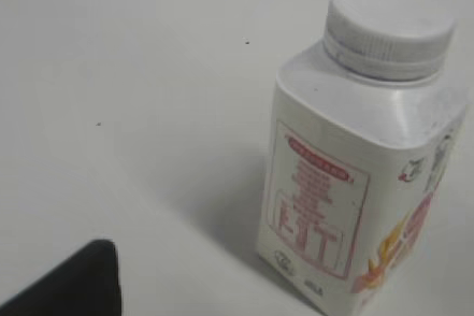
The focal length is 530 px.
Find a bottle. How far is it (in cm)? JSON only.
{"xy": [369, 112], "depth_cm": 17.2}
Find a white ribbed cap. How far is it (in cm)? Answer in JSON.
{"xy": [383, 33], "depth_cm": 16.7}
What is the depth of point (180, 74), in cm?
31.5
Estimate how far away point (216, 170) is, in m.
0.257
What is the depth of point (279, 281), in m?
0.215
